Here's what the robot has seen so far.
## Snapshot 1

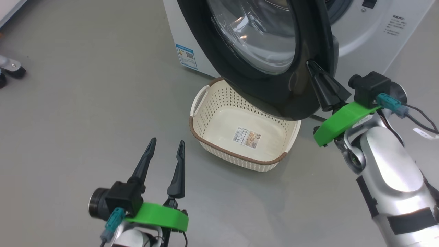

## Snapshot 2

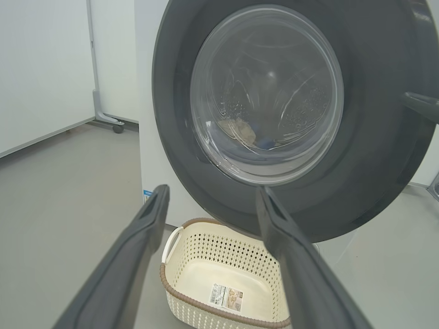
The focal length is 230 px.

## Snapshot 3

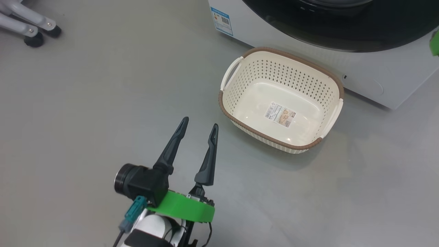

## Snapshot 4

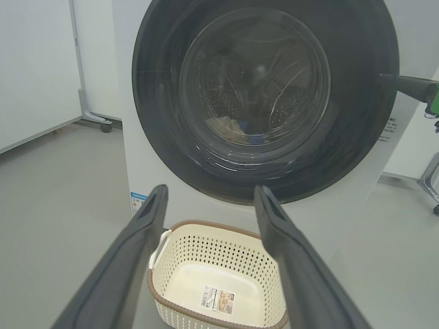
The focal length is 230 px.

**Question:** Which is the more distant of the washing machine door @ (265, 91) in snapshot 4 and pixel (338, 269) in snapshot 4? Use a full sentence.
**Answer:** Ranking the washing machine door @ (265, 91) in snapshot 4 and pixel (338, 269) in snapshot 4 by depth, the farther comes out as pixel (338, 269) in snapshot 4.

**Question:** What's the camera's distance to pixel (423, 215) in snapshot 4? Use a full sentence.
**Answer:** Along the camera's viewing axis, pixel (423, 215) in snapshot 4 is 0.985 m out.

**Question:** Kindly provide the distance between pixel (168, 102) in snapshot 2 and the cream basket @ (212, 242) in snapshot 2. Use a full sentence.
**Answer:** The estimated distance from the cream basket @ (212, 242) in snapshot 2 to pixel (168, 102) in snapshot 2 is 0.401 m.

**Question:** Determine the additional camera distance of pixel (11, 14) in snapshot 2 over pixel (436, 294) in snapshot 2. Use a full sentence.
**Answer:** Relative to the camera, pixel (11, 14) in snapshot 2 is deeper than pixel (436, 294) in snapshot 2 by 0.125 m.

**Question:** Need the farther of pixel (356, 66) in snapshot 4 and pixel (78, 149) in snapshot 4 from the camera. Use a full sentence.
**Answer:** Comparing how far pixel (356, 66) in snapshot 4 and pixel (78, 149) in snapshot 4 are from the camera, the farther is pixel (78, 149) in snapshot 4.

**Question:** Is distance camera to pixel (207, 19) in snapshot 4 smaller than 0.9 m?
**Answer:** yes

